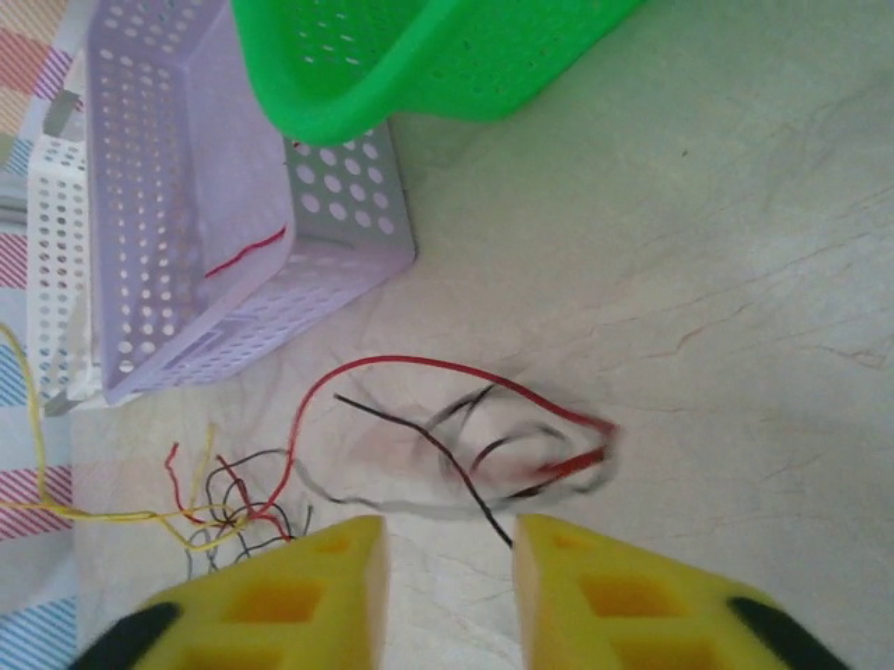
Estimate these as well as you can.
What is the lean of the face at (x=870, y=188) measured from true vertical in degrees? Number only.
90
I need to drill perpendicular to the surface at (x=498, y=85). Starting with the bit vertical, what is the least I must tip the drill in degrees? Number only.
74
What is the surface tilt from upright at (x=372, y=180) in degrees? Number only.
6
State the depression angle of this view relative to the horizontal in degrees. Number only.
48
